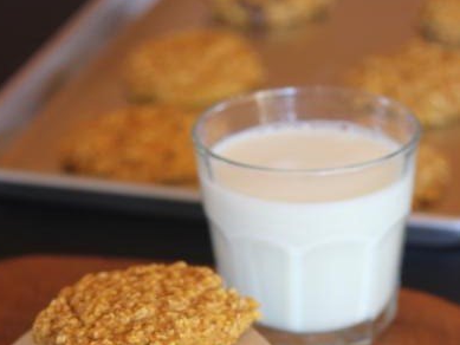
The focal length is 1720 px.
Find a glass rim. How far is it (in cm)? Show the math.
Location: (306, 90)
Opposite edges: (193, 128), (420, 128)
Size in pixels = 420 - 193 = 227 px
Real size ≈ 8.7 cm
Depth = focal length · real size / size in pixels = 1720 · 8.7 / 227 = 65.9 cm
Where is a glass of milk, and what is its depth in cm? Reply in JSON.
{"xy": [311, 209], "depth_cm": 61.6}
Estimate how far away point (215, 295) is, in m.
0.583
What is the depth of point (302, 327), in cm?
64.8
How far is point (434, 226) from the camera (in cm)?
72.2
